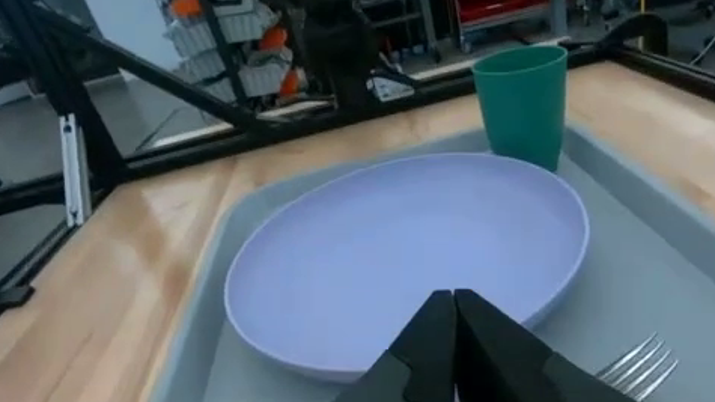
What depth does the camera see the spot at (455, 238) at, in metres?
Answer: 0.380 metres.
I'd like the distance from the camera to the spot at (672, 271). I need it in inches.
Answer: 11.3 inches.
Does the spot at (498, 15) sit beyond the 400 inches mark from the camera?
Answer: No.
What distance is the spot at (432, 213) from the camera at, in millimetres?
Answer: 418 millimetres.
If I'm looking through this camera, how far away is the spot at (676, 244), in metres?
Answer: 0.306 metres.
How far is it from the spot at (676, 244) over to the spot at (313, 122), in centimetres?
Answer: 49.6 centimetres.
